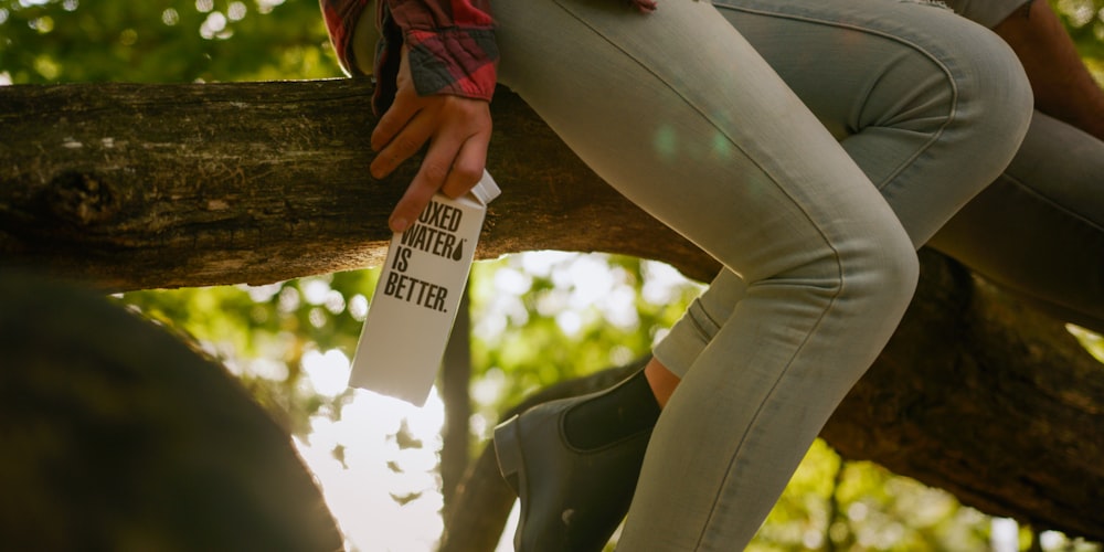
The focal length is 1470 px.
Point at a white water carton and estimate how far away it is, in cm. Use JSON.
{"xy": [420, 297], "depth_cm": 111.8}
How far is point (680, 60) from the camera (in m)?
1.043
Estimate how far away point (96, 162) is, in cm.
112.7
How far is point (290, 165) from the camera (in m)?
1.202
